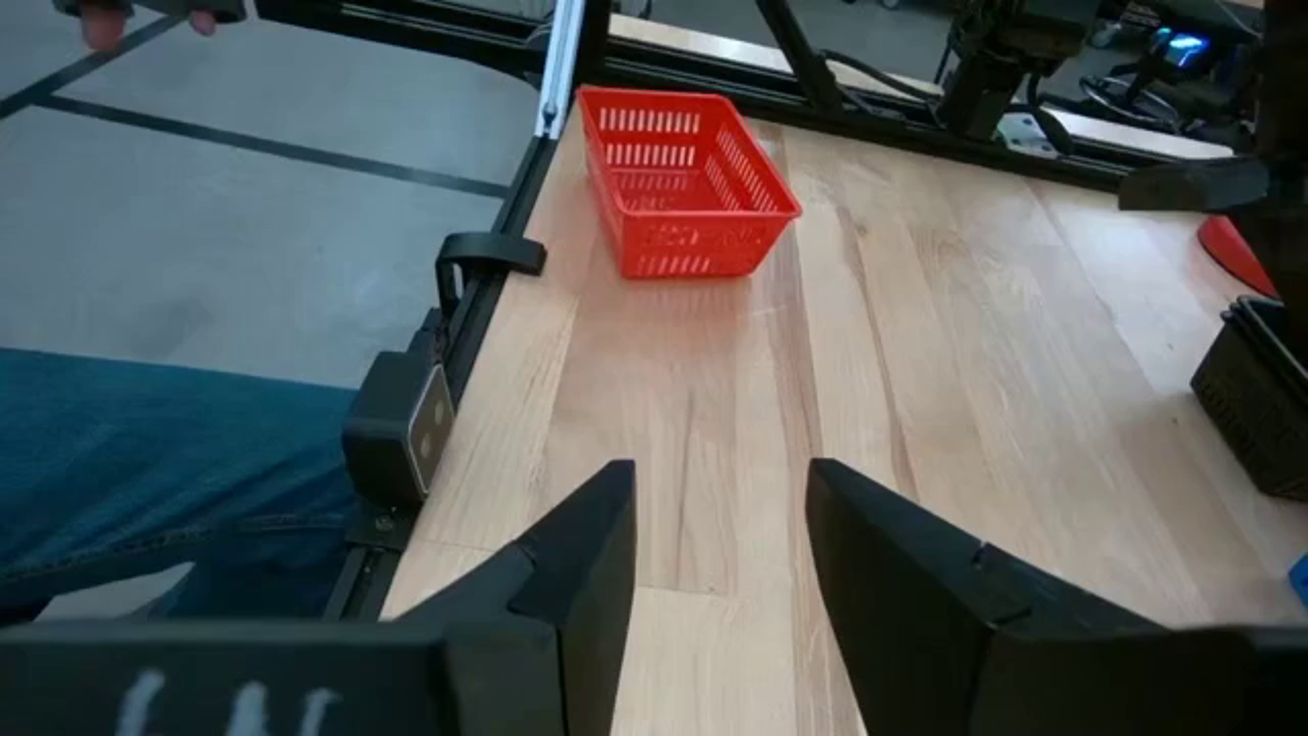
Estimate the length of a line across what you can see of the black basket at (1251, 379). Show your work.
True size ≈ 10.3 cm
Opposite edges: (1249, 297), (1249, 475)
Size in the image = 475 - 297 = 178 px
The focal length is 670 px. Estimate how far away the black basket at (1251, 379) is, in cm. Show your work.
Distance from the camera = focal length · true size / size in the image = 670 · 10.3 / 178 = 38.8 cm
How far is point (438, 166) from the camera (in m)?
1.84
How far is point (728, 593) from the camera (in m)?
0.28
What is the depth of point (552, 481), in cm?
29.9
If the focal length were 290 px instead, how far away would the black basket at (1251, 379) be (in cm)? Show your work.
Distance from the camera = focal length · true size / size in the image = 290 · 10.3 / 178 = 16.8 cm
